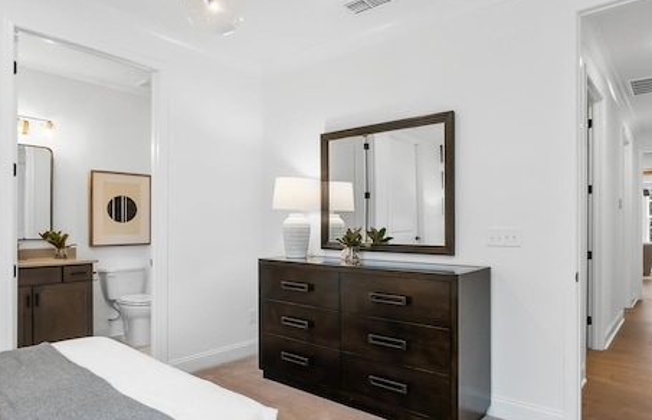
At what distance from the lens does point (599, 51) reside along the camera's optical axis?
348cm

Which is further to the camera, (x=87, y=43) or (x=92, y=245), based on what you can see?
(x=92, y=245)

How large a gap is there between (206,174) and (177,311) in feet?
3.66

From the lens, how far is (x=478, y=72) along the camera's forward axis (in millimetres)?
2796

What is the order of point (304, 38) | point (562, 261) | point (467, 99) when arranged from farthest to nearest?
point (304, 38) → point (467, 99) → point (562, 261)

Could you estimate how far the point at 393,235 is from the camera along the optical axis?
3.21 m

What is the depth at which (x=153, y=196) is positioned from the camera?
11.7ft

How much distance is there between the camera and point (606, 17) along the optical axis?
3.00 metres

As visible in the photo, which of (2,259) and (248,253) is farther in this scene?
(248,253)

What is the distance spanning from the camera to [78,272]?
4121 mm

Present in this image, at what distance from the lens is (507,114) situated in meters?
2.65

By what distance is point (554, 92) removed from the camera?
8.08 ft

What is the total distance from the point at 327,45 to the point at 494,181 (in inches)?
70.5

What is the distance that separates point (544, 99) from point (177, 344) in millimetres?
3110

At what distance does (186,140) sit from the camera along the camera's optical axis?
3742mm

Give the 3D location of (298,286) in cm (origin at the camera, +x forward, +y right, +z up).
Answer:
(316, -18, -54)

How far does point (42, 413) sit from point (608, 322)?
461 centimetres

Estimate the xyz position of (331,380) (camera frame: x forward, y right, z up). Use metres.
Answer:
(2.92, 0.04, -1.11)

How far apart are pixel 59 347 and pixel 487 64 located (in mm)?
2718

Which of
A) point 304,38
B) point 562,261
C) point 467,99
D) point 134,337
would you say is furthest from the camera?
point 134,337

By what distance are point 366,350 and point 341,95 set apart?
1954 mm

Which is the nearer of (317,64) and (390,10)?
(390,10)

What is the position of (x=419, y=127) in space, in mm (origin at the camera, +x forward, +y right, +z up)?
(3060, 641, 557)
